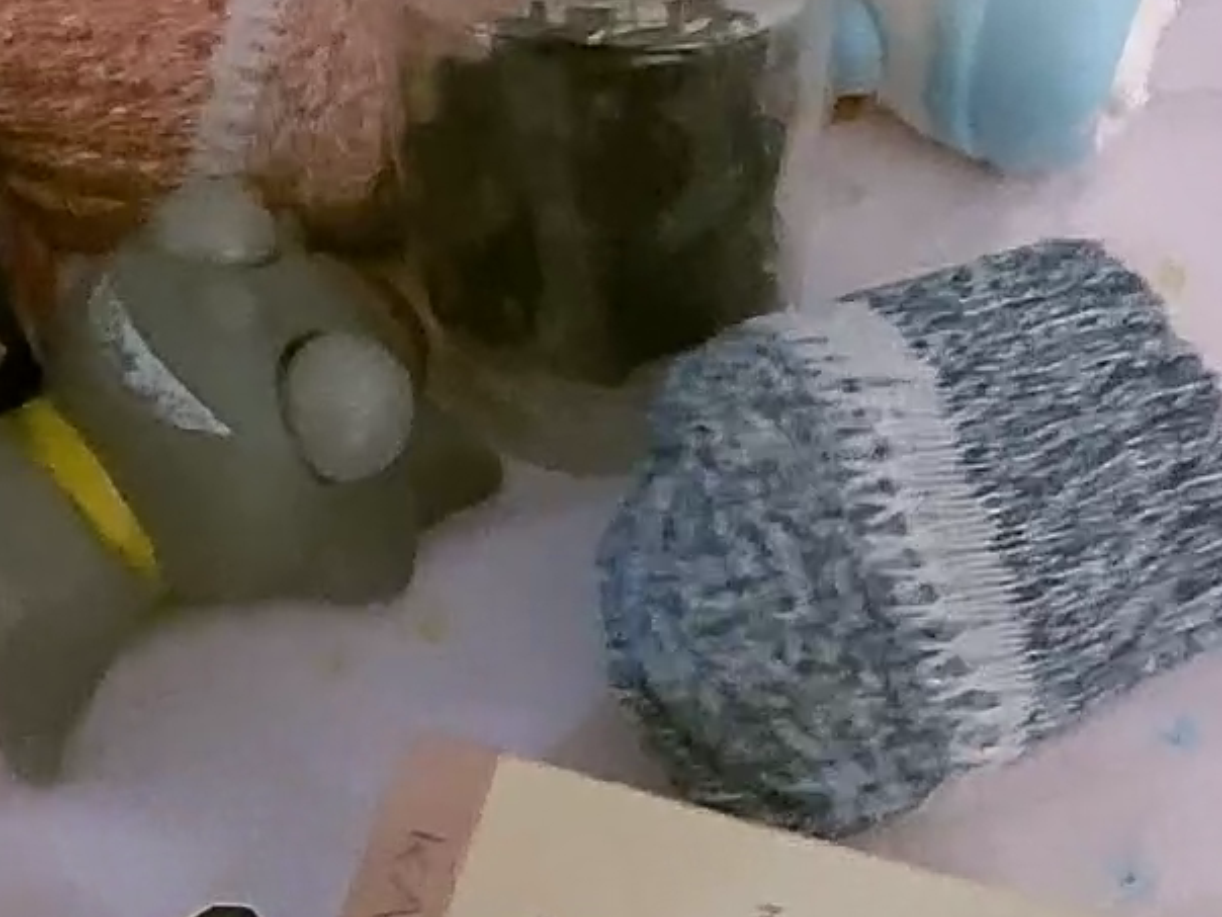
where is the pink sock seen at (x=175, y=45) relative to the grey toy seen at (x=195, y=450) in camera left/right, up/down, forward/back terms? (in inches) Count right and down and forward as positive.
-0.8, -2.4, +1.4
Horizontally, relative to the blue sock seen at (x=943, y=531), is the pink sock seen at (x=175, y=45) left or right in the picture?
left
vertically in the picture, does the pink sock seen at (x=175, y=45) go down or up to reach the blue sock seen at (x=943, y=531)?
down
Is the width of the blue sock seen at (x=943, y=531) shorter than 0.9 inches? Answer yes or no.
no
